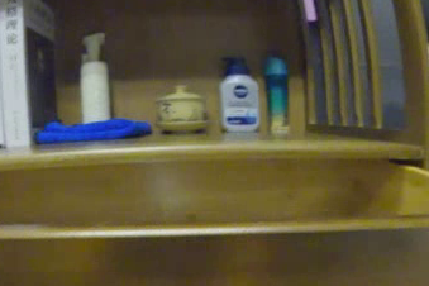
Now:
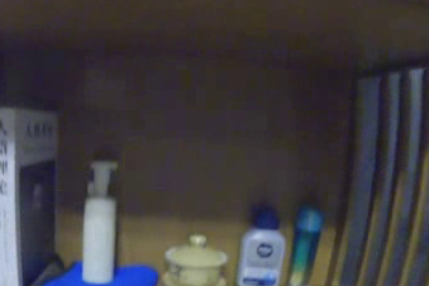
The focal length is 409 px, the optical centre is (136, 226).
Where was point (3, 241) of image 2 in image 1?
[15, 82]
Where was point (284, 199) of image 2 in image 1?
[250, 56]
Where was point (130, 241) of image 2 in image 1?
[122, 100]
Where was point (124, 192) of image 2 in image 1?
[113, 62]
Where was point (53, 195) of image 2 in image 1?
[54, 69]
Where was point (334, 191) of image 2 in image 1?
[293, 51]
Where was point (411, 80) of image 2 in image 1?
out of view
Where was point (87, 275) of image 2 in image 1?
[87, 117]
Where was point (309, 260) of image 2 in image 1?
[284, 104]
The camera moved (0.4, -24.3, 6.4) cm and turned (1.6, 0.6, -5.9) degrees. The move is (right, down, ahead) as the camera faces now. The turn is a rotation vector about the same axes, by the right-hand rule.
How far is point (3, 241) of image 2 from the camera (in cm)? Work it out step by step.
In image 1: (15, 82)
Lens distortion: too large to triangulate
Estimated depth ≈ 44.1 cm
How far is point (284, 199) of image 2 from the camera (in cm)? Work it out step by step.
In image 1: (250, 56)
Lens distortion: too large to triangulate
Estimated depth ≈ 54.7 cm
